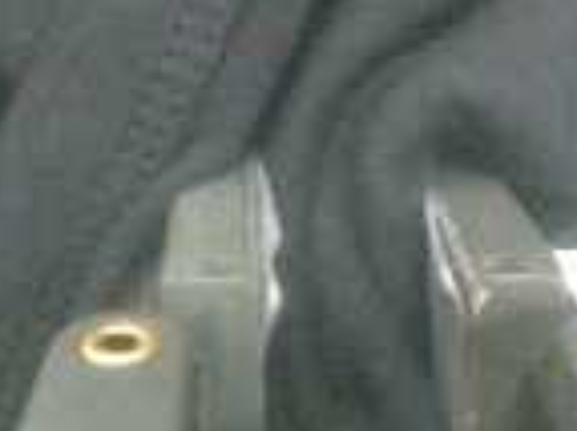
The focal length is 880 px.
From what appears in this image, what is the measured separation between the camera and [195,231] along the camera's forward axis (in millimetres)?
88

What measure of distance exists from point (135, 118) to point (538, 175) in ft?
0.149

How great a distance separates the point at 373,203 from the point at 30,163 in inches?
1.52

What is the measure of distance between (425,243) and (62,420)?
0.045 meters

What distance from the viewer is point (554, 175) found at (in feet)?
0.322

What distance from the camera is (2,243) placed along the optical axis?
0.314 ft

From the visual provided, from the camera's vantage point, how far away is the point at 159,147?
0.318 ft

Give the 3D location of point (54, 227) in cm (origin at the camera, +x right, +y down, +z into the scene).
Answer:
(-2.6, 0.1, 9.6)

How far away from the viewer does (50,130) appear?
0.098m

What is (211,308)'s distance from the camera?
3.11 inches

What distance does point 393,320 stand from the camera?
94mm

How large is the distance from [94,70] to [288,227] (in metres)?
0.028

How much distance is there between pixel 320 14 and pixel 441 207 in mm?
30

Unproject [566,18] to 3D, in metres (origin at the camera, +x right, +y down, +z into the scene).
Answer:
(0.030, -0.022, 0.095)

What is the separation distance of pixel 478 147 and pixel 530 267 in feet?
0.068

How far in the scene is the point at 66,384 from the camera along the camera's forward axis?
6.8 cm

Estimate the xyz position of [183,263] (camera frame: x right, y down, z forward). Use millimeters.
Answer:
(-10, 4, 82)

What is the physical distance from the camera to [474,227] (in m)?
0.087
